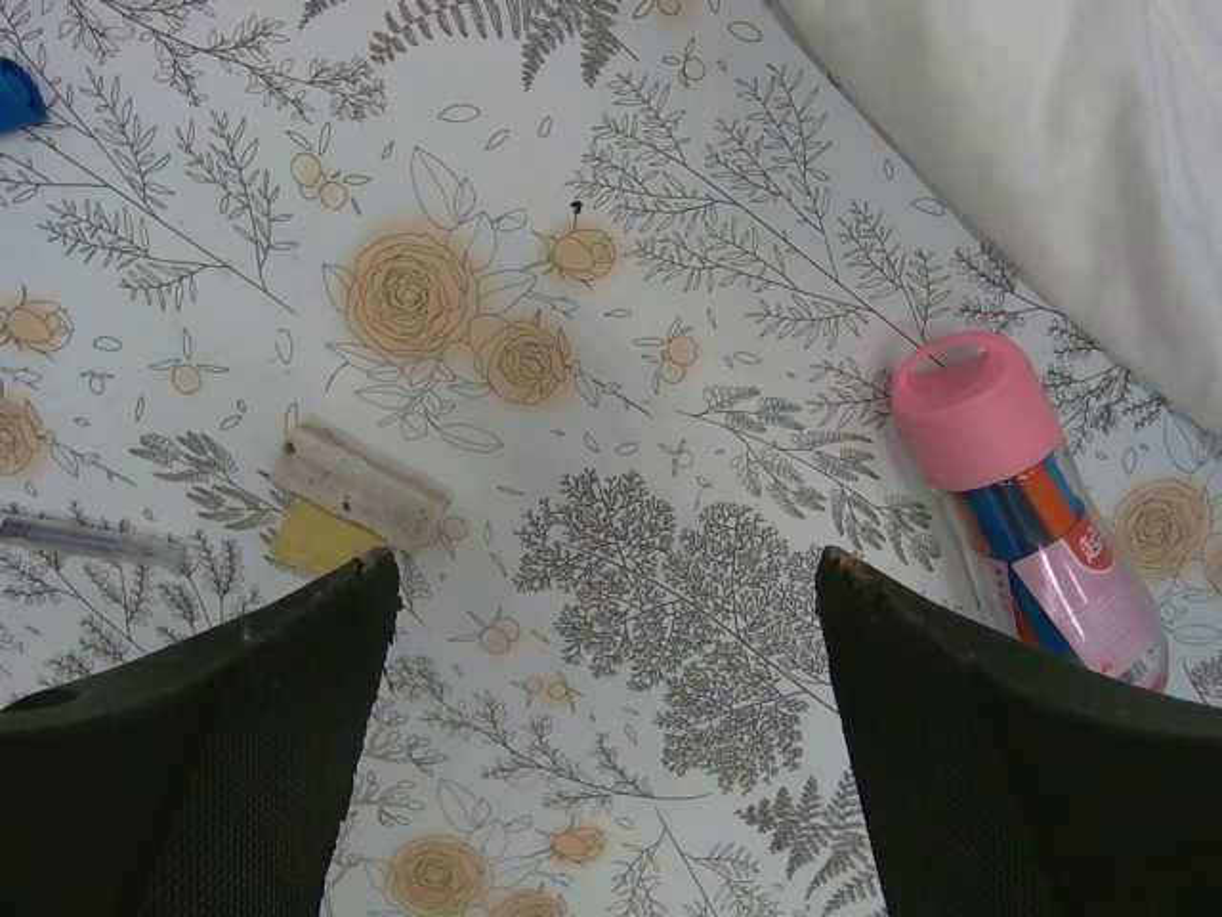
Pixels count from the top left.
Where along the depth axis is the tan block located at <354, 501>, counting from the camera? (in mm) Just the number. 240
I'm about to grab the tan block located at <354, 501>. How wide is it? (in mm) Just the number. 25
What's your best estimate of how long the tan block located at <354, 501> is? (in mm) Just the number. 56
